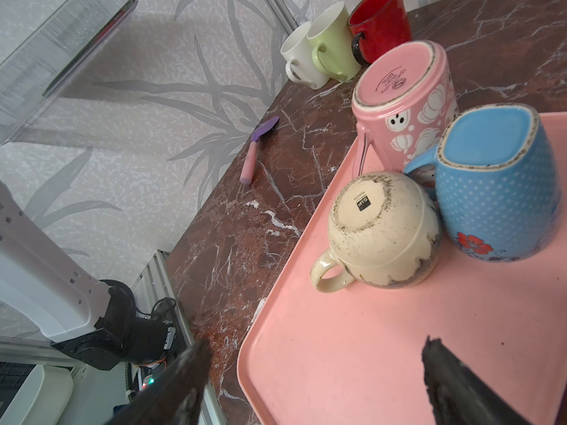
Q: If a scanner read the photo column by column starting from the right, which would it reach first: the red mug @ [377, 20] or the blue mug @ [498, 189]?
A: the blue mug
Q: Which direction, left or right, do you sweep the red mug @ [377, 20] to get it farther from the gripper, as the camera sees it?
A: right
